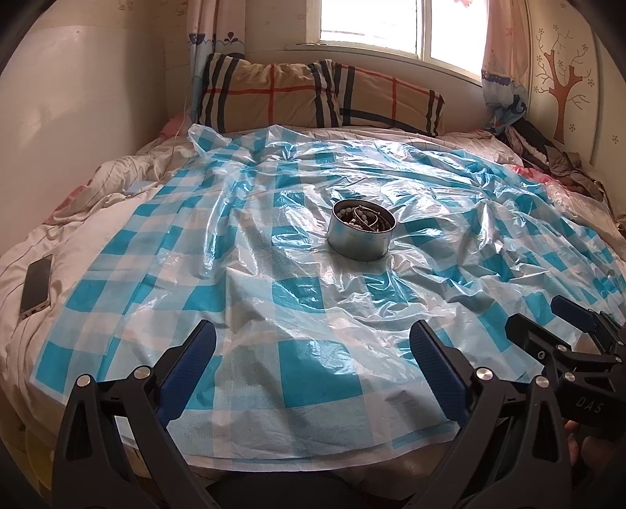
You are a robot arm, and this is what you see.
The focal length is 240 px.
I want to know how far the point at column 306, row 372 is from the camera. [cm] 16.6
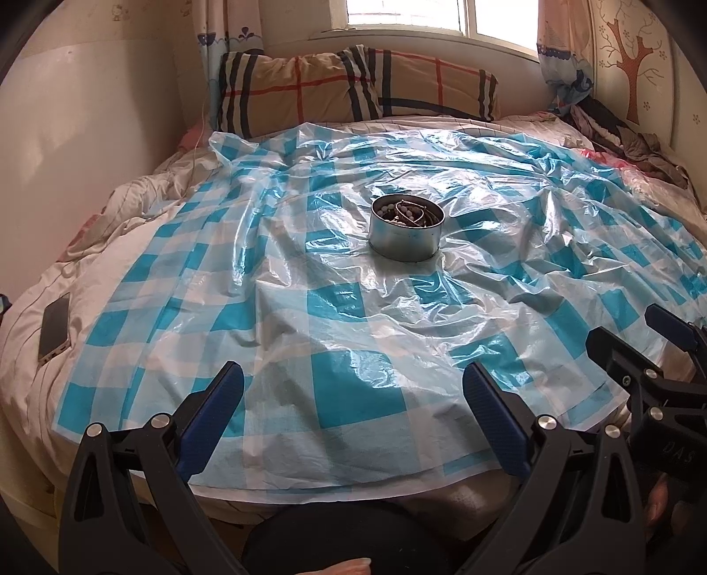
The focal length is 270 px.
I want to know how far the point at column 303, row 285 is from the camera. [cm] 29.9
